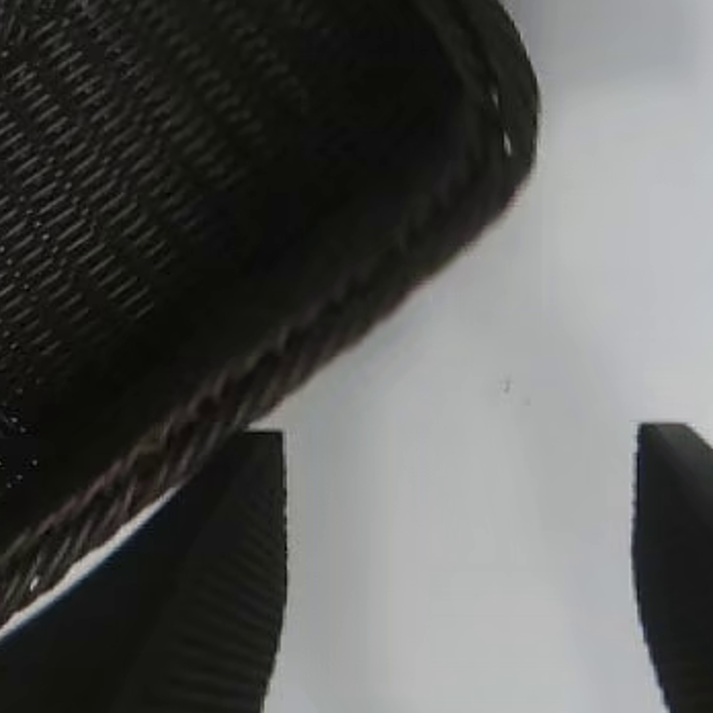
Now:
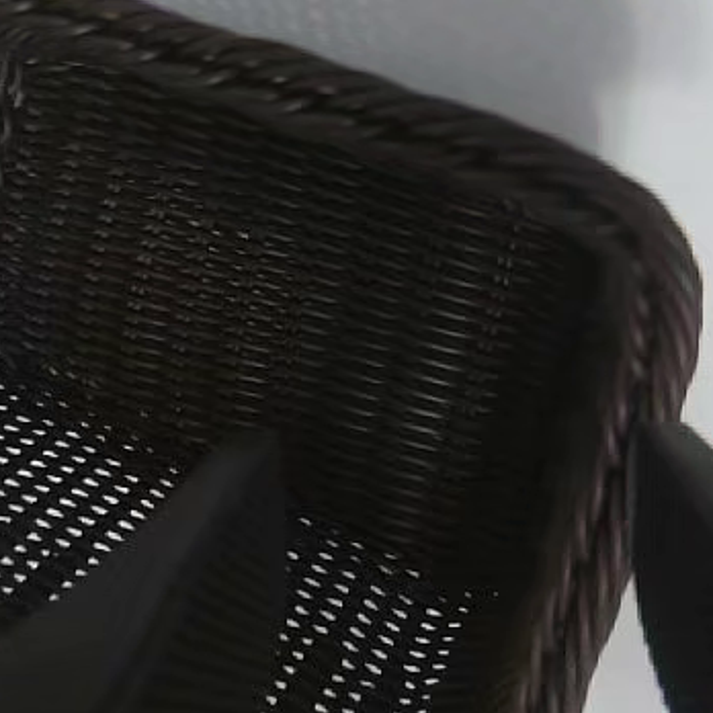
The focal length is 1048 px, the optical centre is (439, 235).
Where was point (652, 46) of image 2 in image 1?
[650, 40]
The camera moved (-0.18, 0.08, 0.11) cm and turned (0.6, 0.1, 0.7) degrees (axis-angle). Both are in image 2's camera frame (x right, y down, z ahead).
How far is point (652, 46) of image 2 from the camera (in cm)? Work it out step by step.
In image 1: (650, 40)
Lens distortion: small
Without the rotation = (650, 40) rotated by (-0.6, -0.1, -0.7) degrees = (645, 49)
Disparity in x = 645 - 652 = -7 px, too small to triangulate
Depth ≈ 30.7 cm
